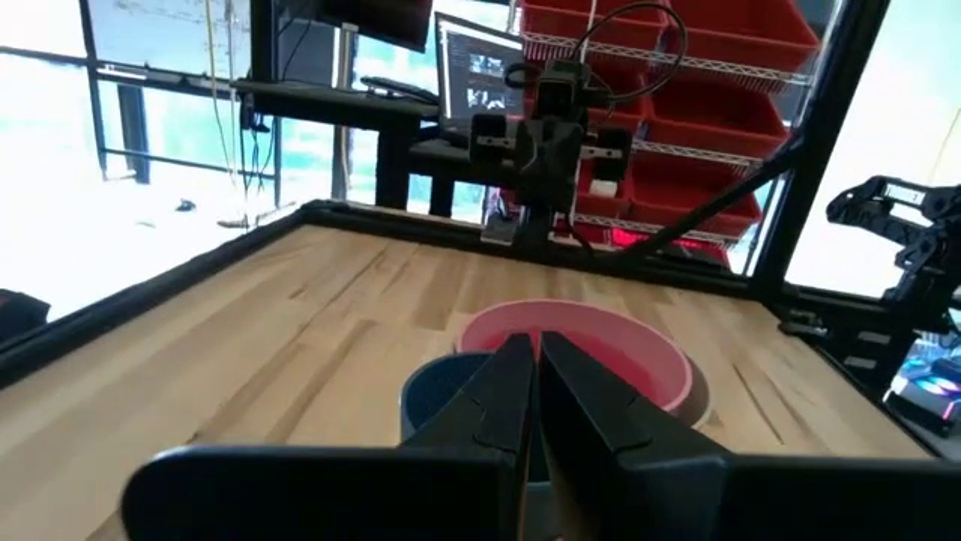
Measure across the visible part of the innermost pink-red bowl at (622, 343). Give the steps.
Actual size ≈ 14.9 cm
Opposite edges: (476, 314), (690, 377)
Size in the image = √((690 - 476)² + (377 - 314)²) = 223 px
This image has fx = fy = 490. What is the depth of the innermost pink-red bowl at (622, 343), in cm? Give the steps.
Depth = focal length × actual size / size in the image = 490 × 14.9 / 223 = 32.7 cm
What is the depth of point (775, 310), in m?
0.734
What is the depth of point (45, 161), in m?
3.473
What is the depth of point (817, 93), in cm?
69.2
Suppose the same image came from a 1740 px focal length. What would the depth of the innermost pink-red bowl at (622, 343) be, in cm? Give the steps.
Depth = focal length × actual size / size in the image = 1740 × 14.9 / 223 = 116.3 cm
